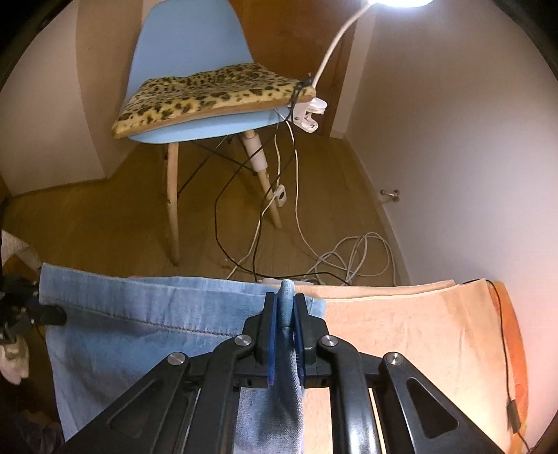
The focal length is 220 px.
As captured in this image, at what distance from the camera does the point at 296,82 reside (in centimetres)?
31.6

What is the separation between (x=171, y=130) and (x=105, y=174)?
93.6 centimetres

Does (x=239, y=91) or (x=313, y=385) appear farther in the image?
(x=239, y=91)

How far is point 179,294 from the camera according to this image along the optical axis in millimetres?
141

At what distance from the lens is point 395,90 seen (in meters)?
0.598

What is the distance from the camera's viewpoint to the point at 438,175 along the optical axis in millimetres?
452

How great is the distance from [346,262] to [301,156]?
0.585 m

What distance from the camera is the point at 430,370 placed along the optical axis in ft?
0.496

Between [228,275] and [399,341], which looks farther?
[228,275]

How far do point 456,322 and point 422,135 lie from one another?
0.578 m

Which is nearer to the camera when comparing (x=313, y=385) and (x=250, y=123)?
(x=313, y=385)

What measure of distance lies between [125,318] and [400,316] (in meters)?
0.260

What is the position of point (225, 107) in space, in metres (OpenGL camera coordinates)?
(-0.088, 0.210, -0.283)

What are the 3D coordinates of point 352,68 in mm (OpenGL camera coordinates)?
(379, 925, -827)

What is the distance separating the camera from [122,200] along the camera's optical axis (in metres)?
0.755

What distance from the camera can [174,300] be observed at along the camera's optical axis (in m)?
0.140

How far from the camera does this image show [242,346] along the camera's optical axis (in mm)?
71
